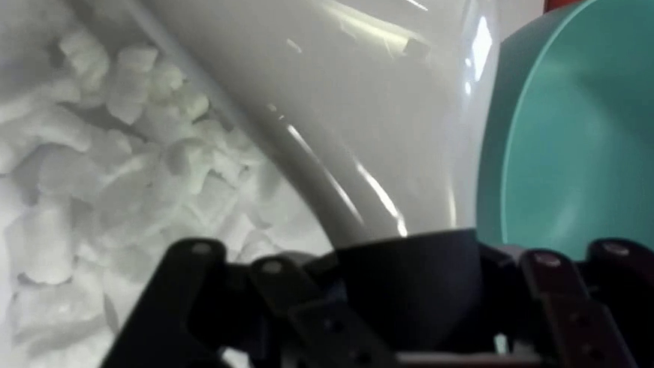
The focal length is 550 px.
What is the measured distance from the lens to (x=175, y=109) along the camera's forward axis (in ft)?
0.654

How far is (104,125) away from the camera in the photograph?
0.194 meters

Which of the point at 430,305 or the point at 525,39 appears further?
the point at 525,39

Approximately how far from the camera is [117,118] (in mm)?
196

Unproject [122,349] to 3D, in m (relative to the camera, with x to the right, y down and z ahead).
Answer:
(-0.035, 0.028, 0.093)

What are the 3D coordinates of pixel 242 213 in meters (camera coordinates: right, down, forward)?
(-0.036, 0.013, 0.233)

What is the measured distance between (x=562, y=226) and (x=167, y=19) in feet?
0.976

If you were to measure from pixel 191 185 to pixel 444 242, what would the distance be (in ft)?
0.356

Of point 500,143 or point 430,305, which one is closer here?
point 430,305

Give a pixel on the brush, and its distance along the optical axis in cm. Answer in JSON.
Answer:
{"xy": [325, 59], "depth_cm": 12.2}

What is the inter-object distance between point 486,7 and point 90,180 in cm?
13.9

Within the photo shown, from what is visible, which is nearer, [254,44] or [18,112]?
[254,44]

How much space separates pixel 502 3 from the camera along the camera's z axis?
30.9 centimetres

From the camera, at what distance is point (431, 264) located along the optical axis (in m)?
0.128

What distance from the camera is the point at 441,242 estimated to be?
0.130m

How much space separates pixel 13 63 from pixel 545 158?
0.284 metres

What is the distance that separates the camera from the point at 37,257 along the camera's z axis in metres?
0.185

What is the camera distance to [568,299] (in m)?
0.105
